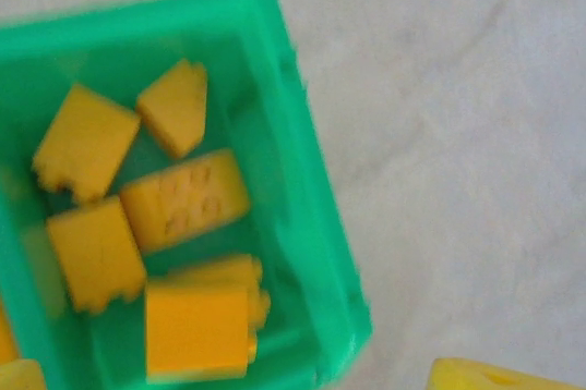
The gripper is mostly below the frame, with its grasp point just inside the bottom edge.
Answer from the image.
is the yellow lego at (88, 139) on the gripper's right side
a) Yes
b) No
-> b
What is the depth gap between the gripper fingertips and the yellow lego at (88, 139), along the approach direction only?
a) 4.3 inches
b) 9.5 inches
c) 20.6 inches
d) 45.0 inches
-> a
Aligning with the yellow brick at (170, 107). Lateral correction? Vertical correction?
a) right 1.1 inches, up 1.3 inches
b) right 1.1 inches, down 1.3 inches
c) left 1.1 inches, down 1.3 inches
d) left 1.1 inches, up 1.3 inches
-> d
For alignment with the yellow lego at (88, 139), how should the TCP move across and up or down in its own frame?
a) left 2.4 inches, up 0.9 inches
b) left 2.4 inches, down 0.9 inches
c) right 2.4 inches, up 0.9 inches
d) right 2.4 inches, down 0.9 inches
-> a
